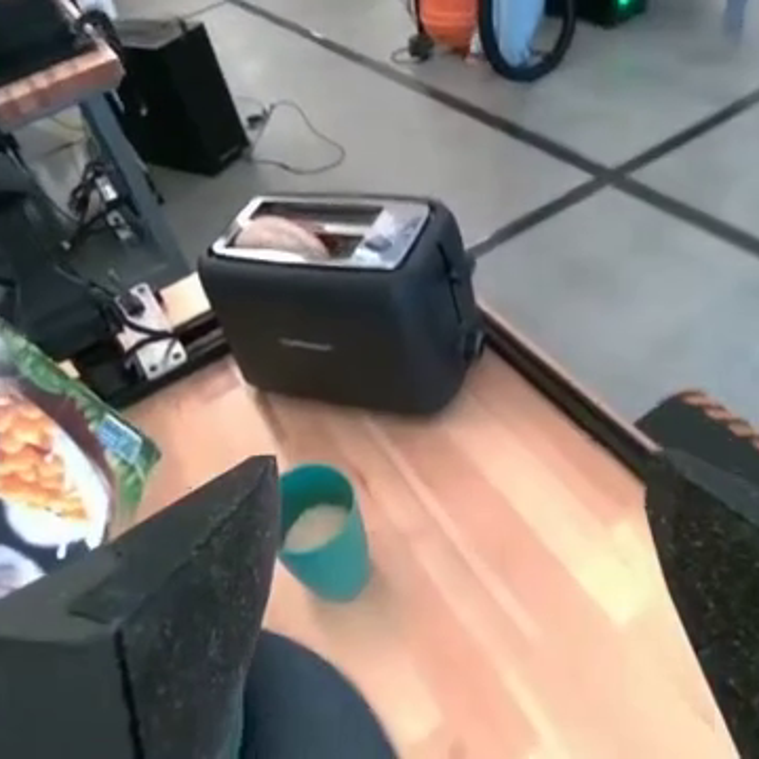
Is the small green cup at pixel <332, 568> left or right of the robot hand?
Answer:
Left
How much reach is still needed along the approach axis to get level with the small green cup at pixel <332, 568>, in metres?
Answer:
About 0.335 m
